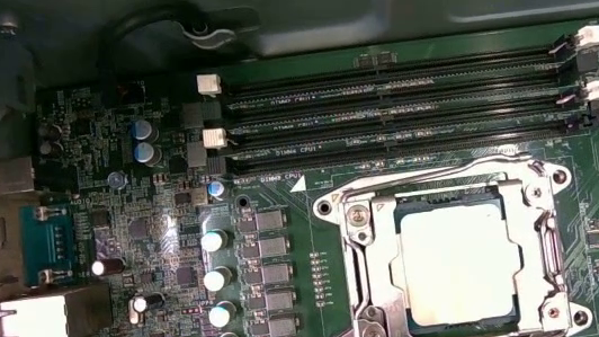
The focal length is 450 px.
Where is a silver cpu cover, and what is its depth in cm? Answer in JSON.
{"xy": [473, 255], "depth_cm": 16.8}
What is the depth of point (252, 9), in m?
0.15
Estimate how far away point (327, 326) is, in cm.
17.5
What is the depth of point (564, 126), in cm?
17.4
